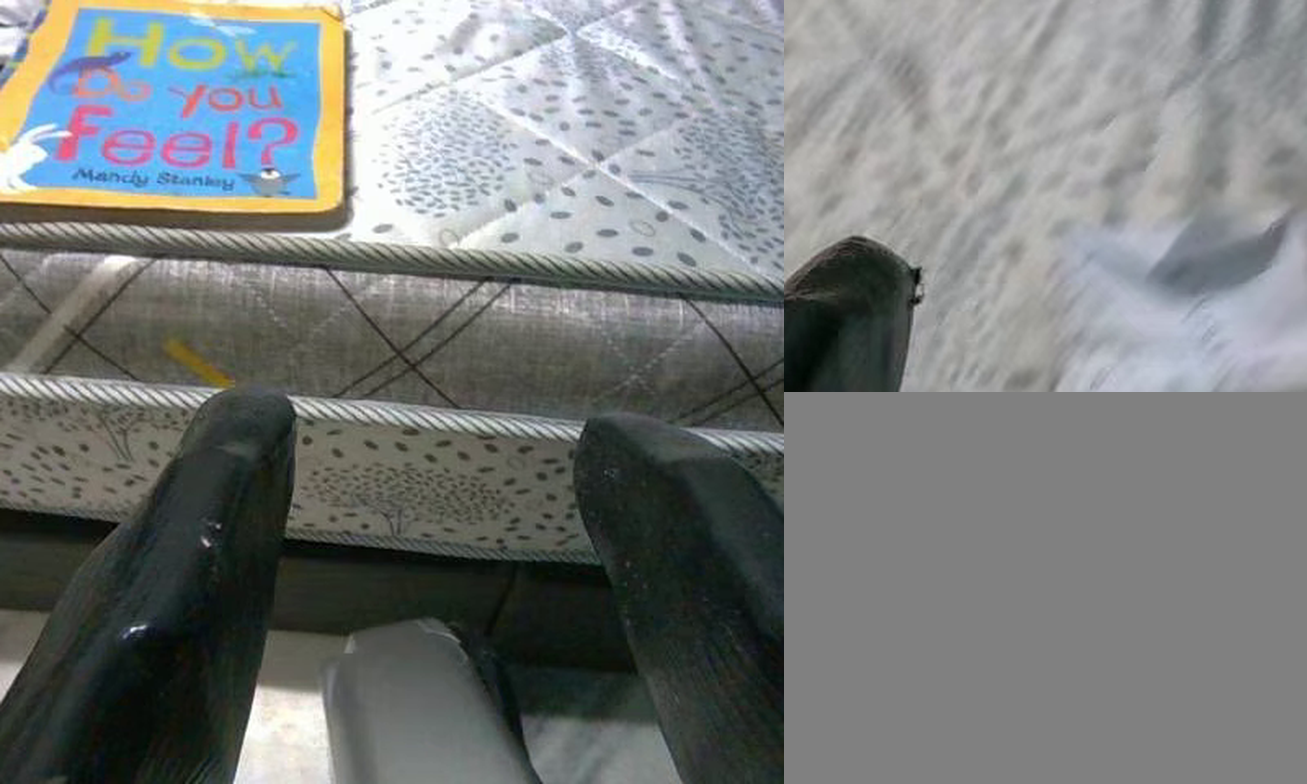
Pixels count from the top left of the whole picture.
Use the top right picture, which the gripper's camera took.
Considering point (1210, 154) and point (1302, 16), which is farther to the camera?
point (1302, 16)

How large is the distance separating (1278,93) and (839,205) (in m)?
0.161

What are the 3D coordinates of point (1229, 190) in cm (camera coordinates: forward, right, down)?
(22.4, 5.8, -0.2)

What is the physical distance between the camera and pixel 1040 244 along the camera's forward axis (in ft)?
0.723

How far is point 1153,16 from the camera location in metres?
0.313

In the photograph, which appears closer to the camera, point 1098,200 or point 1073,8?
point 1098,200

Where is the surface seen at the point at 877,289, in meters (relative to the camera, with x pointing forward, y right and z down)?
(0.088, -0.021, 0.012)

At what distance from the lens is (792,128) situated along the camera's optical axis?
11.55 inches

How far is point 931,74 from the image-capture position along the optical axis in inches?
12.07

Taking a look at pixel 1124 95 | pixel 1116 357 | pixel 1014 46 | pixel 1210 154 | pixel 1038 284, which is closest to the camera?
pixel 1116 357

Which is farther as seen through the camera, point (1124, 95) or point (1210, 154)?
point (1124, 95)

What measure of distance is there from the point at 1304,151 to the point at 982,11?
0.575 ft

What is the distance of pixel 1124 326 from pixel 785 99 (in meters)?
0.195

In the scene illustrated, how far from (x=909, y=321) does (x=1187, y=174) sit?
14.6cm

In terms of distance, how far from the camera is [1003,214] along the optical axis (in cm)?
23.3

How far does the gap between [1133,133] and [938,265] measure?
0.083 m

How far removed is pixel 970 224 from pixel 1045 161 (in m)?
0.037

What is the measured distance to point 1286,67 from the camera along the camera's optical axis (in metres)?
0.269

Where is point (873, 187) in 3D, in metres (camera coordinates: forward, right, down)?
(0.256, -0.060, -0.002)

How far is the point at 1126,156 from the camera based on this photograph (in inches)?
9.62

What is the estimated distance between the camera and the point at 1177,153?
0.241 m

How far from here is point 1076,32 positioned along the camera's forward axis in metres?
0.313

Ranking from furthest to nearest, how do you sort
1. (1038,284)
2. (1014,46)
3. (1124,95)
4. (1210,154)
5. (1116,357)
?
(1014,46) > (1124,95) > (1210,154) > (1038,284) > (1116,357)
